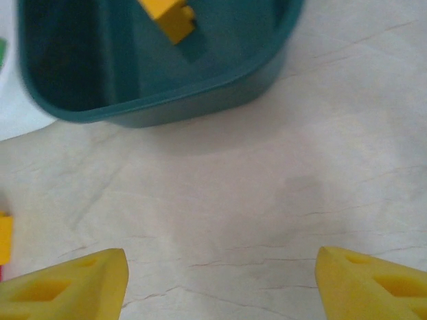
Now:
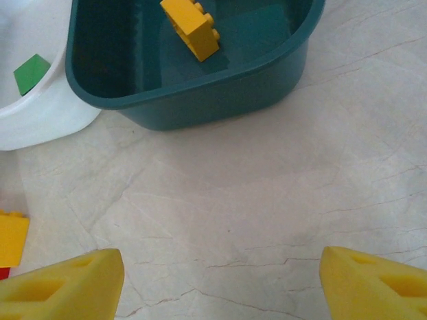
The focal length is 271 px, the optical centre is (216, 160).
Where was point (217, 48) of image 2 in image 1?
[192, 28]
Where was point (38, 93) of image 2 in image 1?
out of view
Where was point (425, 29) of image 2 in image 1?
[423, 8]
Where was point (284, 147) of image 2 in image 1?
[264, 145]
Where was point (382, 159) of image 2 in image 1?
[362, 161]
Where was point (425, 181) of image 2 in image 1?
[403, 185]
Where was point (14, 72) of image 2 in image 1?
out of view
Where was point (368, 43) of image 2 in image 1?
[358, 25]
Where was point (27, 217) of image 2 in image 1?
[10, 215]
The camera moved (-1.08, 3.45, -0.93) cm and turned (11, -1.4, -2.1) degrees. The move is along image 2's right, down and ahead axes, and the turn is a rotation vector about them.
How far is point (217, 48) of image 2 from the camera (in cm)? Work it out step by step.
Same point in image 1: (192, 28)
Lens distortion: small
Corrected for the turn = (192, 28) rotated by (-11, 1.4, 2.1) degrees = (204, 87)
Disparity in y = 87 - 48 = 39 px
Pixels from centre = 87 - 160 = -73 px
Depth = (focal length * move down - pixels from centre * move ahead) / disparity = (271 * 3.45 - (-73) * (-0.93)) / 39 = (934.95 - 67.89) / 39 = 867.06 / 39 = 22.2 cm
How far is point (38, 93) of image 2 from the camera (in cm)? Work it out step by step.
Same point in image 1: out of view, so can't triangulate
Estimated depth ~ 17.9 cm
